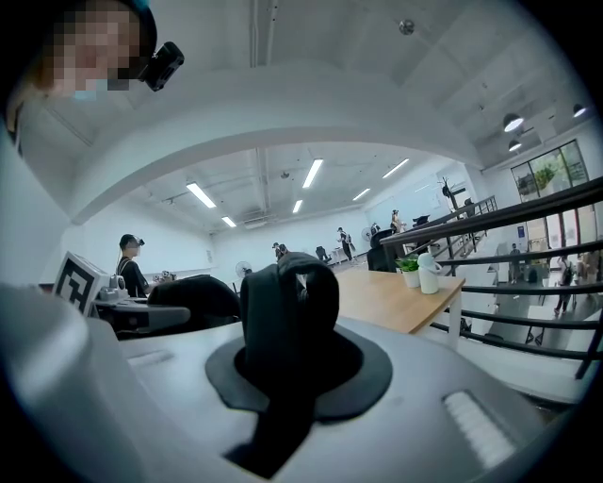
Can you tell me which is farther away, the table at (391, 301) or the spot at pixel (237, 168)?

spot at pixel (237, 168)

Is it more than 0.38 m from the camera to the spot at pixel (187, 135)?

yes

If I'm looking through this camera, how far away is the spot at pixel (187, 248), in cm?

410.4

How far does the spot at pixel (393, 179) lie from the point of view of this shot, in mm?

5128

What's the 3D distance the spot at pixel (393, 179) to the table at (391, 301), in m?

6.389

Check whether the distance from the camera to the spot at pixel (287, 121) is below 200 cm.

yes

